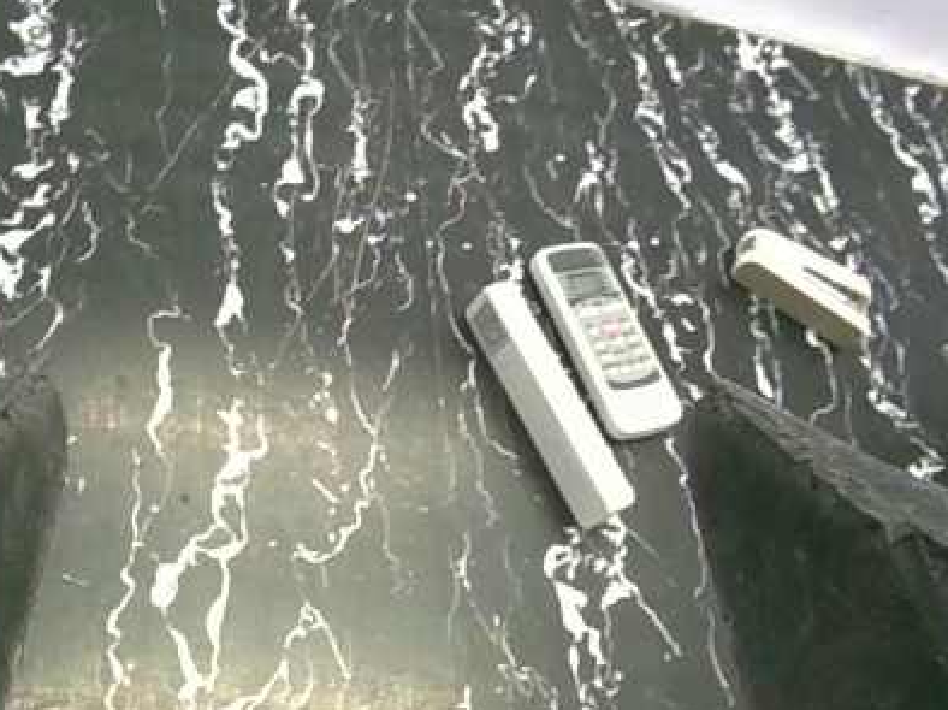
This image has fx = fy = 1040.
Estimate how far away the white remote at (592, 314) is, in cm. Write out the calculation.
Real size ≈ 13.3 cm
Edges: (559, 247), (651, 432)
Apparent size = √((651 - 559)² + (432 - 247)²) = 207 px
Distance = focal length × real size / apparent size = 1040 × 13.3 / 207 = 66.8 cm
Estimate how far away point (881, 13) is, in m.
0.969
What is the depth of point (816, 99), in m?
0.923
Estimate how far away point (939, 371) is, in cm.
78.5
